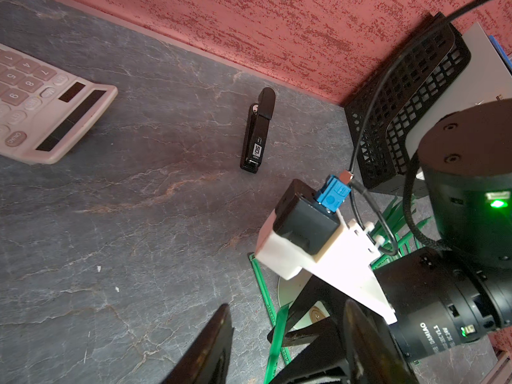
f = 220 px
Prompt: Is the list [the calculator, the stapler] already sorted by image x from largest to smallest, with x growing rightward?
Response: No

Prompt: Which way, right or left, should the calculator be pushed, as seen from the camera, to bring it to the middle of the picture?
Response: Right

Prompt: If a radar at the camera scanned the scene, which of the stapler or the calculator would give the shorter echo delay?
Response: The calculator

